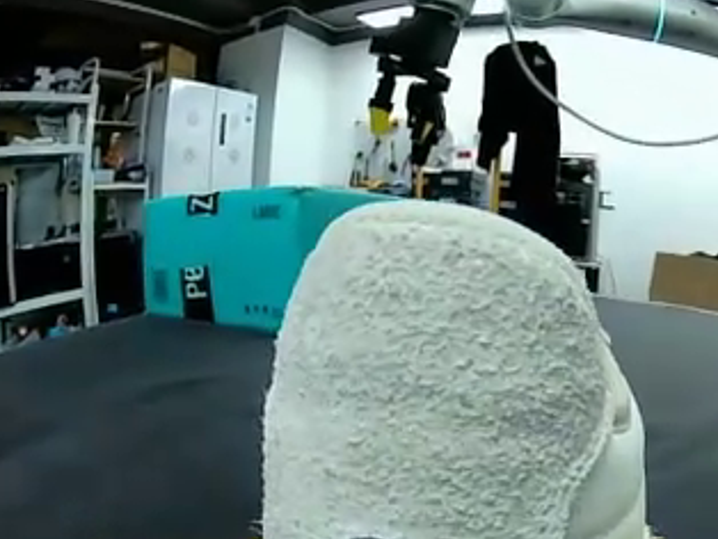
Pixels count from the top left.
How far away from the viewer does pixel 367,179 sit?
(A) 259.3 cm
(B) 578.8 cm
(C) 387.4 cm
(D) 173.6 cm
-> C
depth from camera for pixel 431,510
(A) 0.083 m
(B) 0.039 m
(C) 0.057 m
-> C
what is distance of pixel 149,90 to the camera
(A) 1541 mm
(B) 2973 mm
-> B
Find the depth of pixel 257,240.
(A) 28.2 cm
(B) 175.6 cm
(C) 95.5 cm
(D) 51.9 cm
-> D
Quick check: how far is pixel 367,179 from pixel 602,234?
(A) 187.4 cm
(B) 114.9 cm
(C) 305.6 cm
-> A
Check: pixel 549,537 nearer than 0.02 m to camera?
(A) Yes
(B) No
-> B
